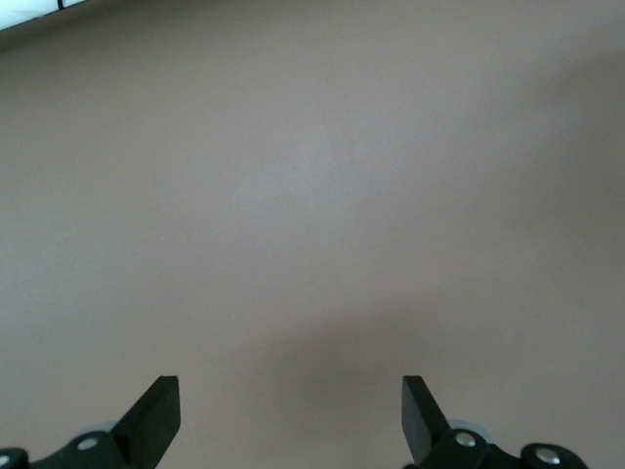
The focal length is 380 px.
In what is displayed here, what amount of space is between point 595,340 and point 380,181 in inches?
14.28

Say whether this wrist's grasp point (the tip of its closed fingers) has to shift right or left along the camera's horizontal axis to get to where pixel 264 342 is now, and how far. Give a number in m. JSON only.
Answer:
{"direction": "left", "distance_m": 0.062}

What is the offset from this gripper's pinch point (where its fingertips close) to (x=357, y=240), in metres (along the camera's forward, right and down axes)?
(0.360, 0.069, -0.059)

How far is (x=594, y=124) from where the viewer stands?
505 millimetres

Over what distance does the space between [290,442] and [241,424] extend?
74 millimetres

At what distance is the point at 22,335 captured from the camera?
0.551 meters

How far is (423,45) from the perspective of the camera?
515 mm

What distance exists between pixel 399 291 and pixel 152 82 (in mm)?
456

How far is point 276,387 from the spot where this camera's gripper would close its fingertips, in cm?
40.0

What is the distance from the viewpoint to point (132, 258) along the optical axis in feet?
1.776

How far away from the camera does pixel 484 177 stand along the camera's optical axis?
20.23 inches

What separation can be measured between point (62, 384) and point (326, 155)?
507 millimetres

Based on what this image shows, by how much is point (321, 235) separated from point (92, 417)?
1.402 ft

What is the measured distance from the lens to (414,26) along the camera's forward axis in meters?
0.515

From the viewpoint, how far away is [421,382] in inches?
5.65

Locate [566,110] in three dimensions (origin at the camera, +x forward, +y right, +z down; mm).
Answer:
(507, 340, -173)

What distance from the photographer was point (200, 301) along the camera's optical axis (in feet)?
1.762

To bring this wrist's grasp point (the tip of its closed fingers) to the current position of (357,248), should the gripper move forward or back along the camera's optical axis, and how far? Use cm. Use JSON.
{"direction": "forward", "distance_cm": 36.0}

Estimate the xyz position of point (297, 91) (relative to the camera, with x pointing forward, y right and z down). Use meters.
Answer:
(0.524, -0.025, -0.205)

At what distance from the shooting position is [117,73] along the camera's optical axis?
1.757 ft

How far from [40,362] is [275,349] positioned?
0.349 meters

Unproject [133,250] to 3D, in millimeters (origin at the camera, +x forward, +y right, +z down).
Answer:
(541, -262, 17)
